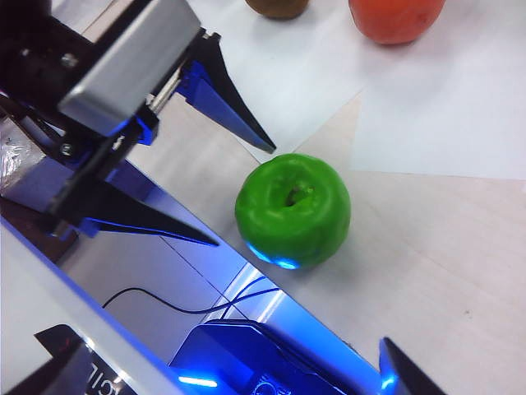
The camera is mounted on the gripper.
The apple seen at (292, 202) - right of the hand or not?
yes
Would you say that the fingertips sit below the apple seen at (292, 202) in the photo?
Yes.
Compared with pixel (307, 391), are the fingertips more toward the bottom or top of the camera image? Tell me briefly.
The fingertips are closer to the top edge than pixel (307, 391).
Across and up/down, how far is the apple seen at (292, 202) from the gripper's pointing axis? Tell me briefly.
Move the gripper 0.9 in right and 2.0 in down.
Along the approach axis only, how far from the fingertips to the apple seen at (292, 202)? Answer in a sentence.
The gripper's remaining advance to be level with the apple seen at (292, 202) is 5.8 in.
